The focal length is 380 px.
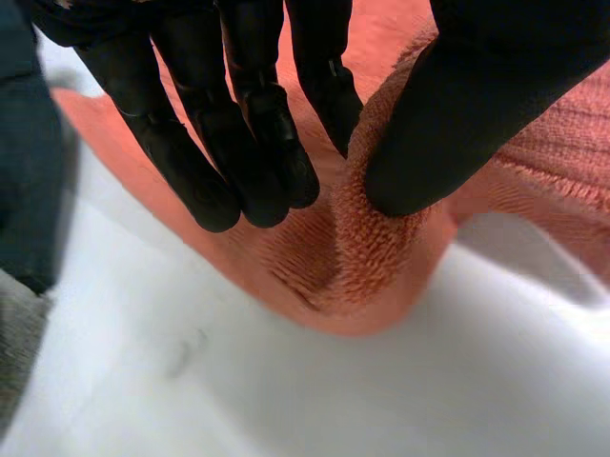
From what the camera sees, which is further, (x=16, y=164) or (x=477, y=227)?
(x=16, y=164)

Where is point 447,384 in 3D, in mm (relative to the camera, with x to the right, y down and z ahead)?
(57, 61, 150)

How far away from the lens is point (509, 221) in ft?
0.55

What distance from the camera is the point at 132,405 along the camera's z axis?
17.6 centimetres

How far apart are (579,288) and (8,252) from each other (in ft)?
0.95

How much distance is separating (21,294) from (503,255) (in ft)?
0.82

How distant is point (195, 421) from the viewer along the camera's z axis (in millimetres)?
167

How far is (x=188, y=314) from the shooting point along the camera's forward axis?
0.614 ft

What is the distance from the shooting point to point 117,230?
218 millimetres

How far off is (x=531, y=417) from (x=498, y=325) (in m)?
0.04

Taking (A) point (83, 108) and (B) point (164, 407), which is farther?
(A) point (83, 108)

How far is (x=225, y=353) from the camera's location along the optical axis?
17.6cm

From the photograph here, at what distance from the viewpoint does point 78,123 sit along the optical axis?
0.776ft

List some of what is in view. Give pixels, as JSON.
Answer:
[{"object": "orange towel", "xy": [372, 247]}]

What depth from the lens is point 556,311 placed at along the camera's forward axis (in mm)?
151

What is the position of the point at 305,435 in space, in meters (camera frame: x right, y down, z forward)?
(0.000, 0.085, 0.155)

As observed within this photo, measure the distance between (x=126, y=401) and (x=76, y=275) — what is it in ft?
0.26
